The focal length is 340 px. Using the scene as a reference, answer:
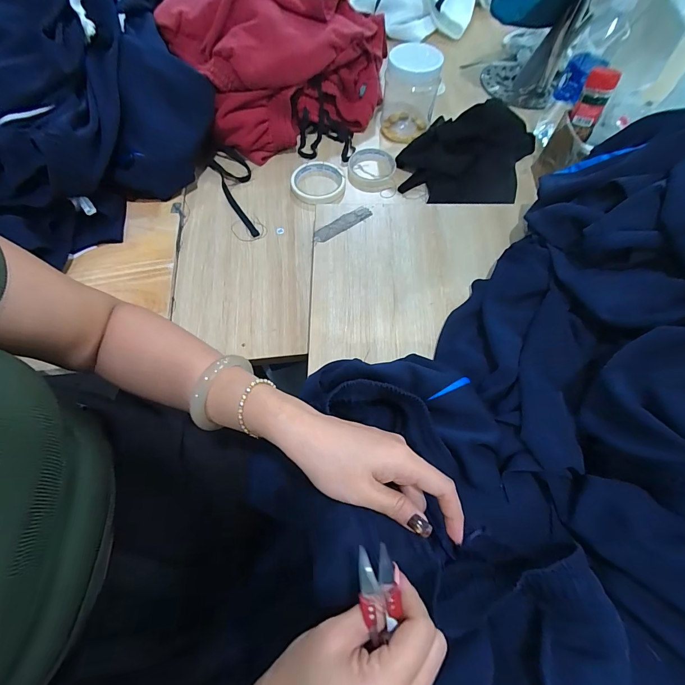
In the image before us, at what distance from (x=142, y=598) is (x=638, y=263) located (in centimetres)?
56.0

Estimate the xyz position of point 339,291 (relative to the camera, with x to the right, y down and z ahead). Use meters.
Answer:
(-0.003, -0.069, 0.465)

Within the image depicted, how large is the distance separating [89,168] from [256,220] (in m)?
0.242

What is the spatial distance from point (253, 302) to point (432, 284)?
25.9 centimetres

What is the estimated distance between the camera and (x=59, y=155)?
1.563 feet

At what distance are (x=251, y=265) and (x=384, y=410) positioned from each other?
32.5 centimetres

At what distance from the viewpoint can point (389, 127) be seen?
0.675 metres

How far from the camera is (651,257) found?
34.5cm

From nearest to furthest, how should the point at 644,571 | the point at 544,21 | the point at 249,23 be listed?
1. the point at 644,571
2. the point at 249,23
3. the point at 544,21

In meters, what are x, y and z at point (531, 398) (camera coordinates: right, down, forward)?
(0.196, 0.058, 0.354)

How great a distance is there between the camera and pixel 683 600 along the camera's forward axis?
0.865 ft

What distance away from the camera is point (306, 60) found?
57.4 centimetres

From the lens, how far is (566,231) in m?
0.411

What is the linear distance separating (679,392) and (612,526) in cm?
12.4

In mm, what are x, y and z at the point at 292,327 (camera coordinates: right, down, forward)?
(-72, -21, 488)

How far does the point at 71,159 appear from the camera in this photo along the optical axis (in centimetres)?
48.6

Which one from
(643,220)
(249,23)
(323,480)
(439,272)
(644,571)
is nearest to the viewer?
(323,480)

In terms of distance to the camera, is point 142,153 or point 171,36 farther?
point 171,36

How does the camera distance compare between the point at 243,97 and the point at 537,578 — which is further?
the point at 243,97

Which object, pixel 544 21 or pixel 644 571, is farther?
pixel 544 21

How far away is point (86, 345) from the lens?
284 mm

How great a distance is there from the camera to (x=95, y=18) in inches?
20.75

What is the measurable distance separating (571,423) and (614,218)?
0.225 metres
